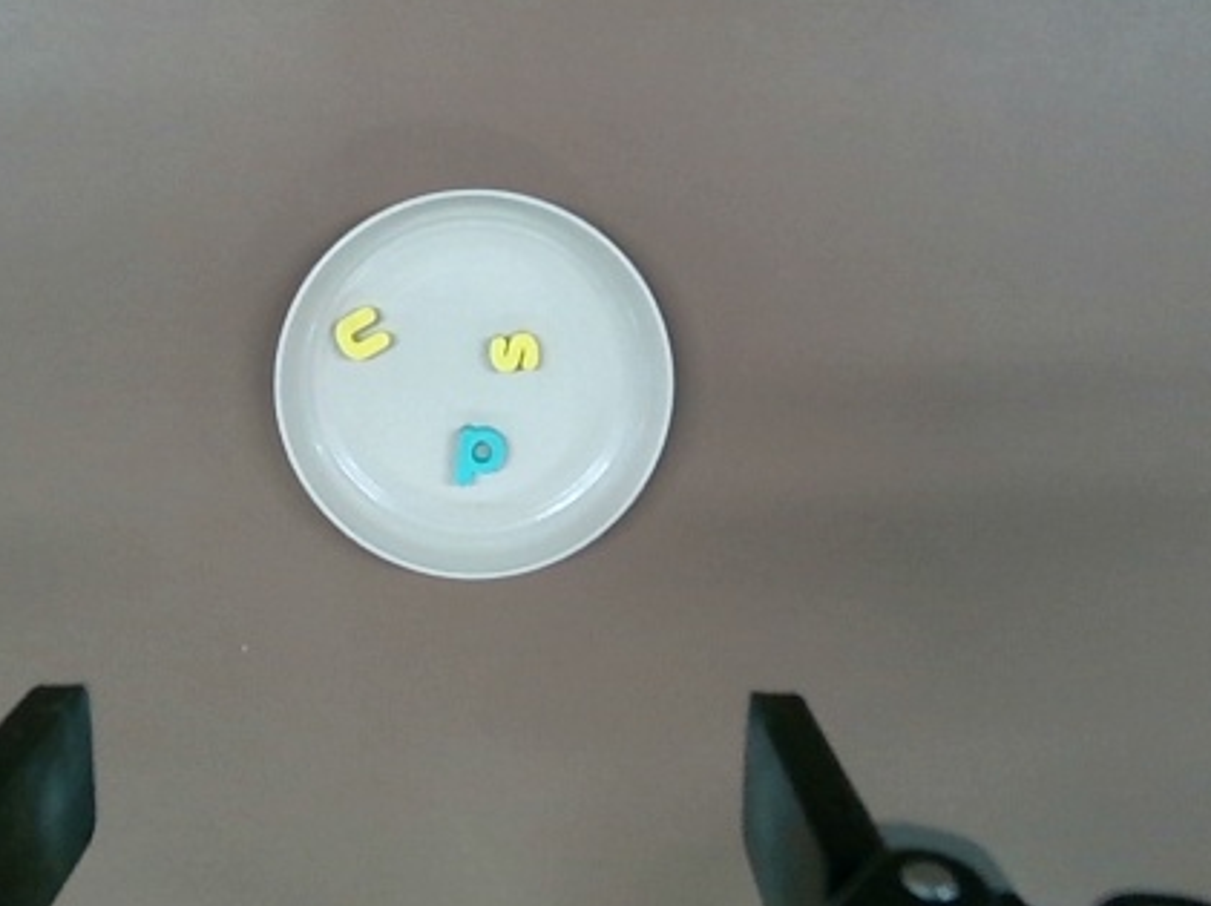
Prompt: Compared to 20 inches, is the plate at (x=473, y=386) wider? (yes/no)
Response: No.

